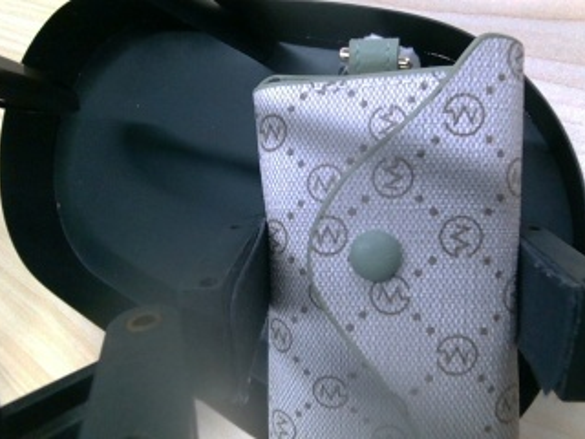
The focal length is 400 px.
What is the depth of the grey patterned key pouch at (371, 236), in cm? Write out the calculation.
True size ≈ 5.1 cm
Endpoints: (271, 236), (518, 236)
Apparent size = 518 - 271 = 247 px
Depth = focal length × true size / apparent size = 400 × 5.1 / 247 = 8.3 cm
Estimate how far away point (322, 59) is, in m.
0.17
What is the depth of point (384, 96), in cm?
7.6
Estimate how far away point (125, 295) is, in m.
0.22
